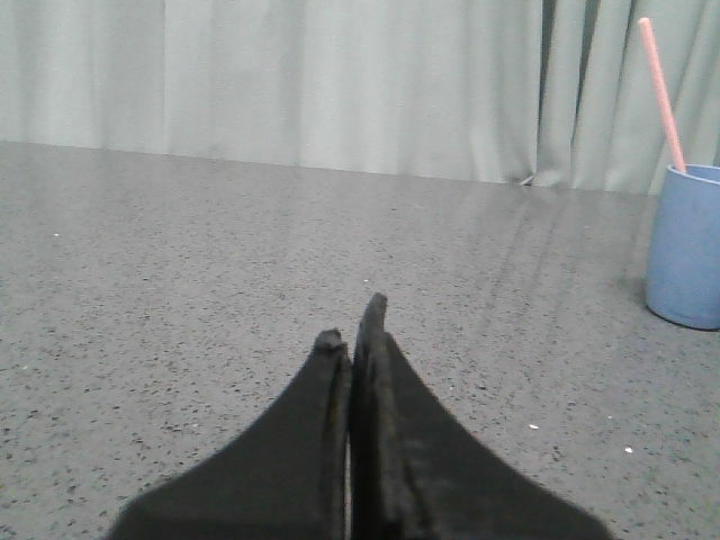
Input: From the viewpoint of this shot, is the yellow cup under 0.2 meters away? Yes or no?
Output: I can't spot any yellow cup.
Input: Can you tell how far point (593, 282) is from the camera (meters)?
Output: 0.46 meters
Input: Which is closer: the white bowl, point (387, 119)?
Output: This photo doesn't show any white bowl.
